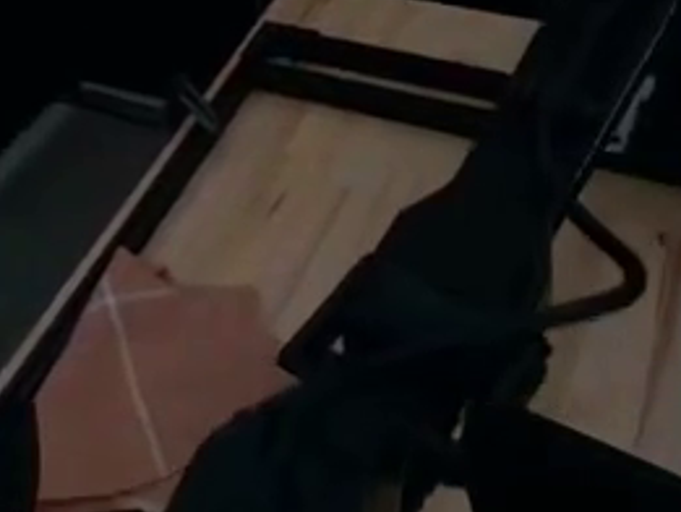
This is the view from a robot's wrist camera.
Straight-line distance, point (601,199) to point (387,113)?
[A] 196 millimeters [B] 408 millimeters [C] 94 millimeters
A
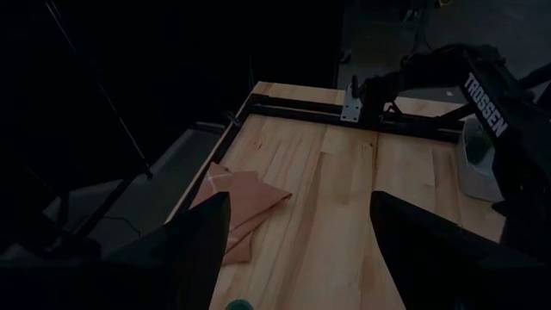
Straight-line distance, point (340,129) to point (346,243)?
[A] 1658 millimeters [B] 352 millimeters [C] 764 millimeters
B
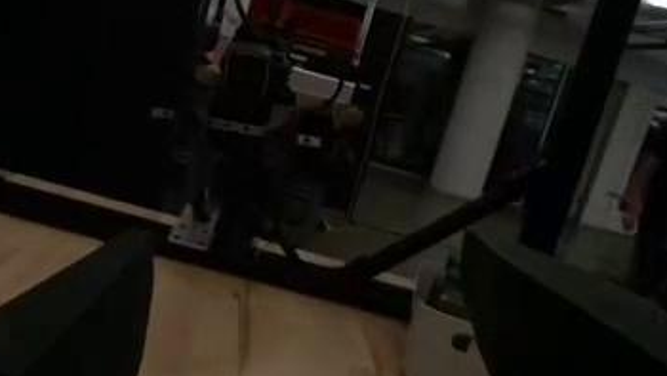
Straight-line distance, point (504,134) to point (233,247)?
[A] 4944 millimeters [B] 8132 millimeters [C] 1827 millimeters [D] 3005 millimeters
A
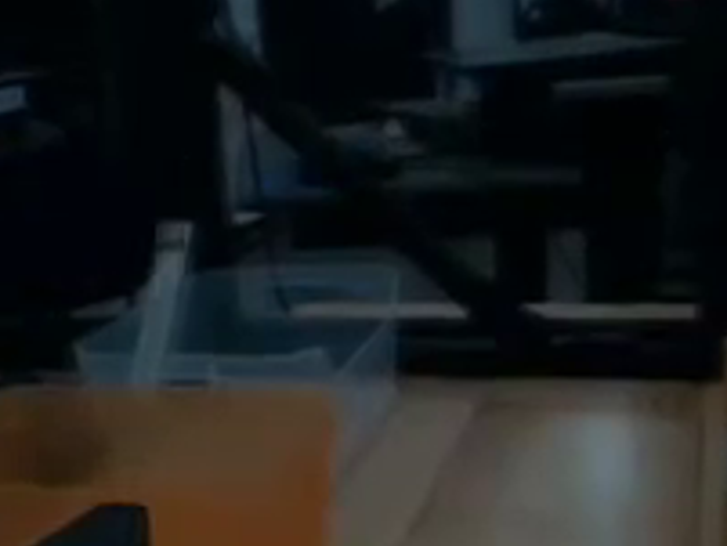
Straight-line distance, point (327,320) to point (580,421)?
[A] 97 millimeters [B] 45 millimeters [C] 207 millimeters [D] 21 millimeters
C
